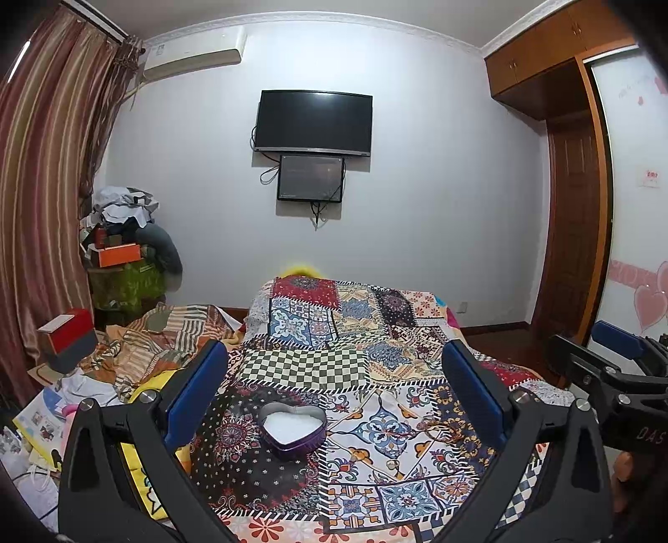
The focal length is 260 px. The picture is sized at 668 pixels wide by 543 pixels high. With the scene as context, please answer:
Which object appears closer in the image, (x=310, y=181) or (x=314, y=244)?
(x=310, y=181)

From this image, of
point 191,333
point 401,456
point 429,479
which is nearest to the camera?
point 429,479

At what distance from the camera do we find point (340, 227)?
65.43 inches

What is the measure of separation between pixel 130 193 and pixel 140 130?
63.6 cm

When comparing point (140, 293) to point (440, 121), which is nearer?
point (140, 293)

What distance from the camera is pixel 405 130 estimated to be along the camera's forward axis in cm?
154.3

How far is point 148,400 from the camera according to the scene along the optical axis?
0.06m

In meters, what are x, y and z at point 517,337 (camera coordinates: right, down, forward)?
(1.673, 0.627, 1.865)

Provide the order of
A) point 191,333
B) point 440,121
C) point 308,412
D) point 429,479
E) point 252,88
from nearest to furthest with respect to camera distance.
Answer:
point 429,479, point 308,412, point 191,333, point 252,88, point 440,121

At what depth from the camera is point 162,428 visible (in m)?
0.06

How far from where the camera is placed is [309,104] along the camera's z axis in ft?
4.59

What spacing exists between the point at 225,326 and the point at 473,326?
1937mm

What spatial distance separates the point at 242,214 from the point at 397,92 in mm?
1383

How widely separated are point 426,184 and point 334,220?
0.70m

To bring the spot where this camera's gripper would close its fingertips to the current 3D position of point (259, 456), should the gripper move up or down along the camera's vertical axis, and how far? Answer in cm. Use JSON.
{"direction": "down", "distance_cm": 21.7}

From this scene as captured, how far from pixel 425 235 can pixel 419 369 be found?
1379mm

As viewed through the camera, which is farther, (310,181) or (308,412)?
(310,181)

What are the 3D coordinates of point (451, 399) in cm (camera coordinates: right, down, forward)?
(22.0, 24.6, 40.3)

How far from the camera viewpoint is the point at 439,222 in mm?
1710

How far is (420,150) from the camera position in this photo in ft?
5.20

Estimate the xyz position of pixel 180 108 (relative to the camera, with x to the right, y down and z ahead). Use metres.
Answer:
(-1.132, -1.177, 1.359)

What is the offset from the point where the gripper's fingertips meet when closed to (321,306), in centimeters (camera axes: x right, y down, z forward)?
(-4.6, 9.5, 76.0)

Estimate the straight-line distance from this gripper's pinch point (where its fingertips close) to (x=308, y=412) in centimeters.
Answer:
29.0

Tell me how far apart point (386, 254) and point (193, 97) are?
1.84 metres

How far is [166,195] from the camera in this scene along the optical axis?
1.48m

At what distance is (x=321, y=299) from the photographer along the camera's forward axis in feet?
3.01

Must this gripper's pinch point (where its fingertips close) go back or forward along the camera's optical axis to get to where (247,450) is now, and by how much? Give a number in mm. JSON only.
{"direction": "forward", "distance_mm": 146}
